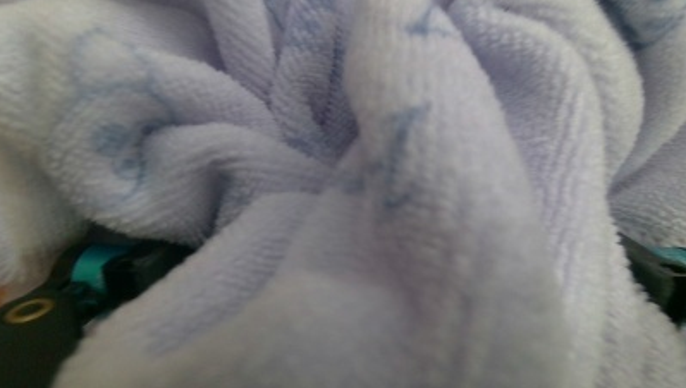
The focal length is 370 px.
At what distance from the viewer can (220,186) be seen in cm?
7.6

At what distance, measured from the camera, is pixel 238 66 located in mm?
84

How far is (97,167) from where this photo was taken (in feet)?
0.230

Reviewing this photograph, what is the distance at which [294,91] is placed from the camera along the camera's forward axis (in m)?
0.086

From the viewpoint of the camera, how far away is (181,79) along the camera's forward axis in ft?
0.241

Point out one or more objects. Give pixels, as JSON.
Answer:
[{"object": "towel", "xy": [360, 158]}]

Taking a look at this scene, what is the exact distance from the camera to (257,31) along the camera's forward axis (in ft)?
0.274

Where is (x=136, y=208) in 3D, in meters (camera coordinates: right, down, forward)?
(-0.041, 0.003, 0.073)

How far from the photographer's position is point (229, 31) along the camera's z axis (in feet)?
0.269

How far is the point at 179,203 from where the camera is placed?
0.075m

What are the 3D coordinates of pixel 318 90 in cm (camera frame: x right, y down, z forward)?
(-0.6, -2.4, 8.6)

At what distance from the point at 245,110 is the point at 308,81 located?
0.053ft
